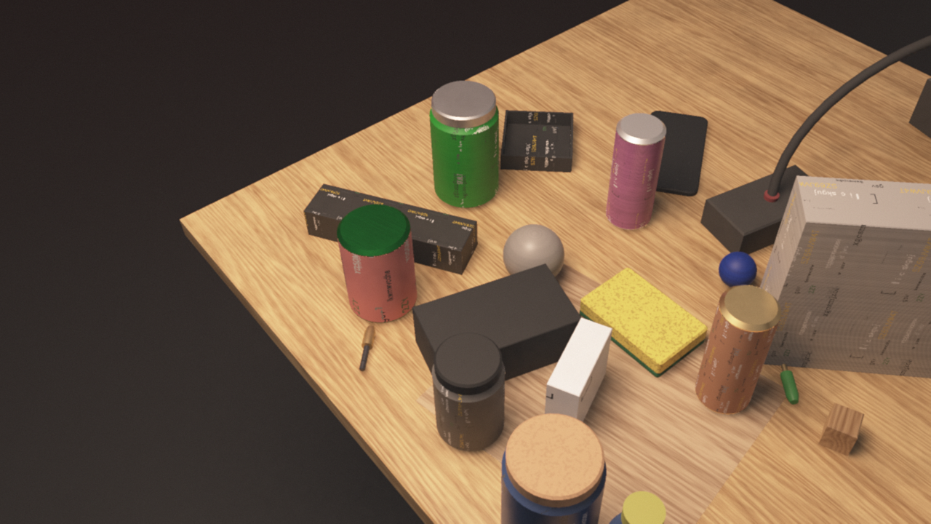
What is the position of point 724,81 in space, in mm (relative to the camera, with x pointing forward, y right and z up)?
(1212, 359, 251)

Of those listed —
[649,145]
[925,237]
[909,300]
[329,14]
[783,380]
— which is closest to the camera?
[925,237]

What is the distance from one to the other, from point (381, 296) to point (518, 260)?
0.15 meters

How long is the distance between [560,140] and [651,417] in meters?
0.42

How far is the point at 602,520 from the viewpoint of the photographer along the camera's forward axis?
2.516 ft

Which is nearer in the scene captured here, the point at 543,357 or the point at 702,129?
the point at 543,357

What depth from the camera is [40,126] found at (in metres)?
2.56

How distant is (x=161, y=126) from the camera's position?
254.8 cm

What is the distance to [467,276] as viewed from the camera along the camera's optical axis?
97.1 cm

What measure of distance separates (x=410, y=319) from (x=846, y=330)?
1.416 feet

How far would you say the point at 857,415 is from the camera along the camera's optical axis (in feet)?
2.61

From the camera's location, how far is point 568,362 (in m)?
0.80

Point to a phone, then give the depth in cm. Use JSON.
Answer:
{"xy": [681, 153], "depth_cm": 109.5}

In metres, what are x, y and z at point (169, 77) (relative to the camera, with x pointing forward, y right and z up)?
(2.718, -0.921, 0.574)

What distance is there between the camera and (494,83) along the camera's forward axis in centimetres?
122.2

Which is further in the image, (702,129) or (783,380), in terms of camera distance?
(702,129)

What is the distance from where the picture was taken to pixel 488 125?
96.8cm

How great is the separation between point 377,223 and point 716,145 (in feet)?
1.60
